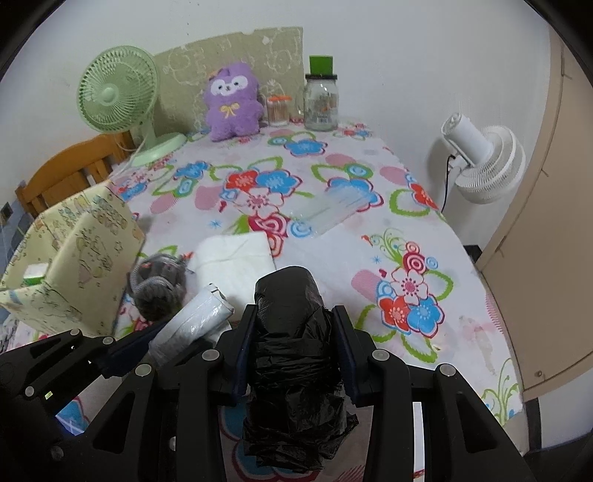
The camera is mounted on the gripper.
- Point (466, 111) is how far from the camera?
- Approx. 49.6cm
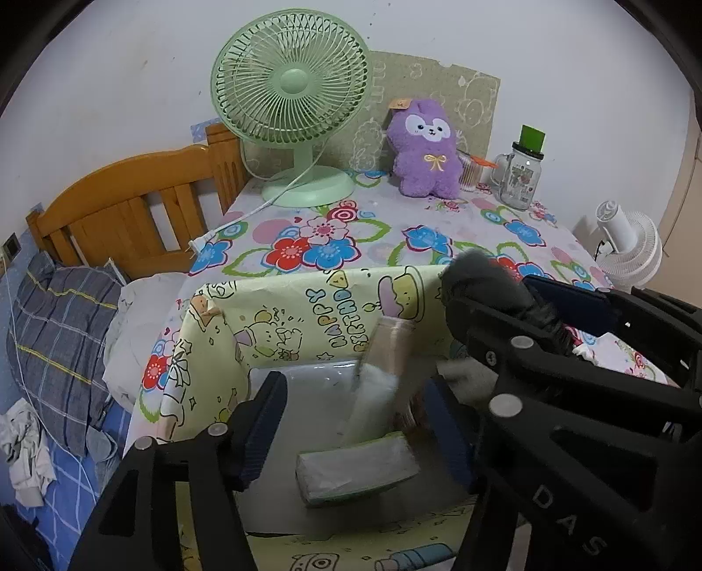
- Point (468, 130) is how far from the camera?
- Approx. 48.0cm
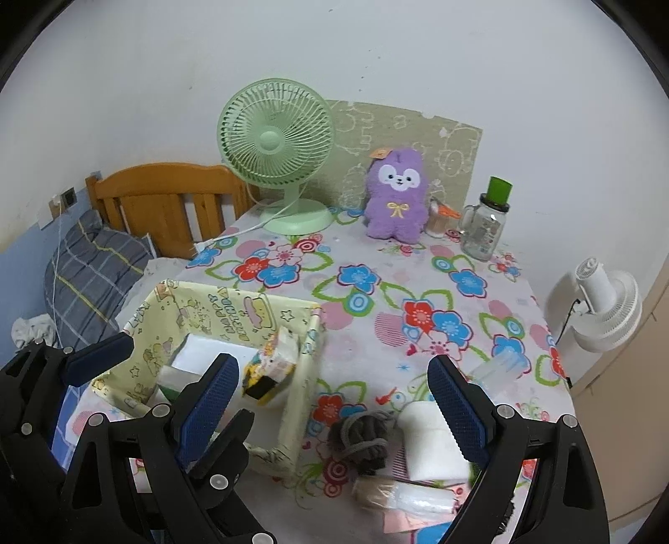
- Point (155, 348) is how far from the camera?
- Approx. 24.1cm
